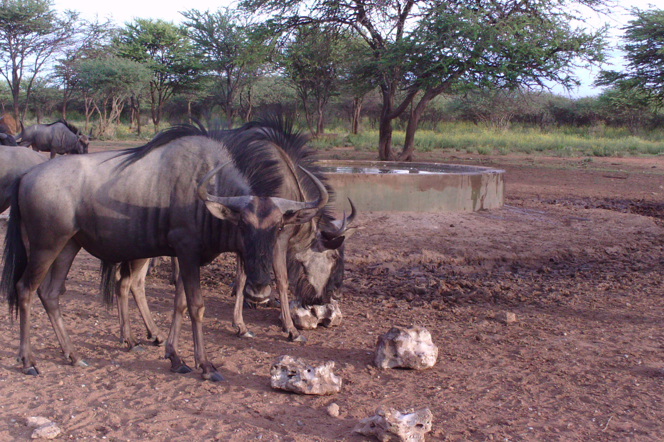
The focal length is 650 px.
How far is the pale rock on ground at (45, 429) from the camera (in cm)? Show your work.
Edges: (27, 426), (59, 427)
True size ≈ 17.1 cm
Size in the image = √((59 − 27)² + (427 − 426)²) = 32 px
Depth = focal length × true size ÷ size in the image = 650 × 17.1 ÷ 32 = 347.3 cm
